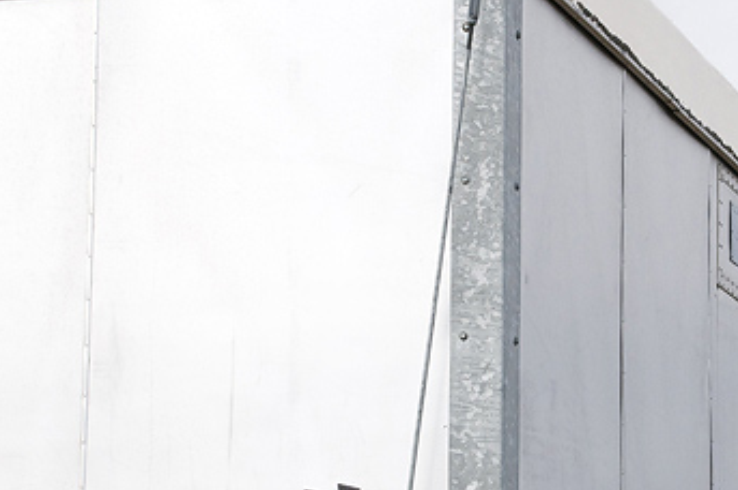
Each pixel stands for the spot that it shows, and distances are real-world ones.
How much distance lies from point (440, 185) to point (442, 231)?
20 centimetres

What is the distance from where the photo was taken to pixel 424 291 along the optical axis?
735 cm

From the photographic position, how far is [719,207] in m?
10.5

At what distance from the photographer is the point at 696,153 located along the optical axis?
10.0 meters

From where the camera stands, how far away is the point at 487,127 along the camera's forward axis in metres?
7.40

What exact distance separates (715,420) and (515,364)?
3199 mm

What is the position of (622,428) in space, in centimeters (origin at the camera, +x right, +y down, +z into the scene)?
(119, 86, 852)

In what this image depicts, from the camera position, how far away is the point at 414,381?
7.30 m

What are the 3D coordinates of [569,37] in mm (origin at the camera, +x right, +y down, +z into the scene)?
(899, -933, 8200)

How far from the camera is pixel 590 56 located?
845 cm

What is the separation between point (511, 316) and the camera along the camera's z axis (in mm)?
7270

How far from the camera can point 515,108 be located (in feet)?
24.5

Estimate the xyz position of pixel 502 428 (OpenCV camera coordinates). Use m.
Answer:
(0.52, 0.72, 7.12)

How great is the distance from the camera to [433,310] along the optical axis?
7.29 metres
